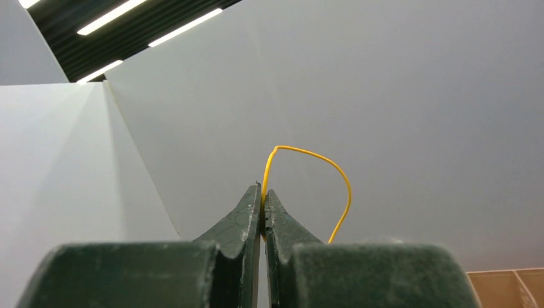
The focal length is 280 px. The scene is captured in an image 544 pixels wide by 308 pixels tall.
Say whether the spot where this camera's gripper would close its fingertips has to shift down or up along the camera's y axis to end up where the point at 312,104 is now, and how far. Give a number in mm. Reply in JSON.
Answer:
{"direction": "up", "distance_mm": 132}

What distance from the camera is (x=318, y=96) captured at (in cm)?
60.0

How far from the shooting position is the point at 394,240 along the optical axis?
2.122 feet

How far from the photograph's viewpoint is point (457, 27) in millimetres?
508

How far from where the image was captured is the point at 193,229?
2.498ft

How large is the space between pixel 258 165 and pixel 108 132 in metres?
0.36

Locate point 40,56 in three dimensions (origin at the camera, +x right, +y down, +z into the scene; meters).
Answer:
(-0.525, -0.233, 0.635)

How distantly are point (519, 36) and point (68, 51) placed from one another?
3.30 metres

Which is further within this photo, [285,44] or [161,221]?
[161,221]

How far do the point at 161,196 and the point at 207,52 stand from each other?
399 mm

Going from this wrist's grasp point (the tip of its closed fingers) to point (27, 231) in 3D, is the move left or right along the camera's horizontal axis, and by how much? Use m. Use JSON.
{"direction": "left", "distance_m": 0.383}

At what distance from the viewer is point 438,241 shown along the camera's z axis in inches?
24.55

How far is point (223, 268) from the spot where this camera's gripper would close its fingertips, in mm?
110

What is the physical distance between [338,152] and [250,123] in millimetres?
211

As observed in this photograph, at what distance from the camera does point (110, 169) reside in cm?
62.6

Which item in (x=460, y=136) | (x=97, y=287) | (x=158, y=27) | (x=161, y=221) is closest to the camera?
(x=97, y=287)

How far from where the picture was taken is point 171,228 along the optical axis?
76.4 centimetres

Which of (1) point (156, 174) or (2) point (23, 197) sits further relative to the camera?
(1) point (156, 174)

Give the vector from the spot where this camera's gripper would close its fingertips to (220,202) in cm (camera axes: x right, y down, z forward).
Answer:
(-11.9, 10.1, 57.2)

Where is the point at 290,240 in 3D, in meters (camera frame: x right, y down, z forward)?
(0.007, 0.023, 0.076)

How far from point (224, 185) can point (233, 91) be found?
23.4cm

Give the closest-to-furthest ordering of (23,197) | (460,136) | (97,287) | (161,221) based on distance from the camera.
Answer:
(97,287) → (23,197) → (460,136) → (161,221)

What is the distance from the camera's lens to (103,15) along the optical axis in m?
2.19

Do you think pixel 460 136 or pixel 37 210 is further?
pixel 460 136

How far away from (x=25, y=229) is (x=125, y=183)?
229 mm

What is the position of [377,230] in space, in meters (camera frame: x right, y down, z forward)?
(0.260, 0.174, 0.650)

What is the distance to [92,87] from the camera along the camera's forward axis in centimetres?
64.0
